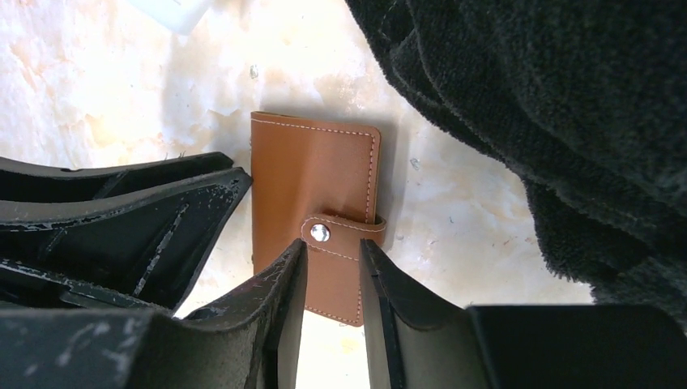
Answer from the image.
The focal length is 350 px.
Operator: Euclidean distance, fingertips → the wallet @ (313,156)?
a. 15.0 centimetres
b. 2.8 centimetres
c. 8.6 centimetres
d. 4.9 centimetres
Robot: d. 4.9 centimetres
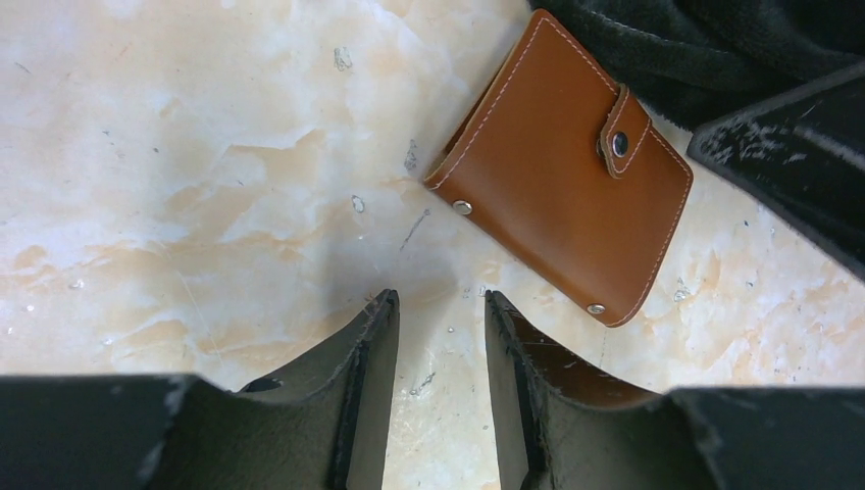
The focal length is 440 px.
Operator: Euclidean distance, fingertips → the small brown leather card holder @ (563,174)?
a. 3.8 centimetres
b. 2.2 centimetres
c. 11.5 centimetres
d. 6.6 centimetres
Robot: d. 6.6 centimetres
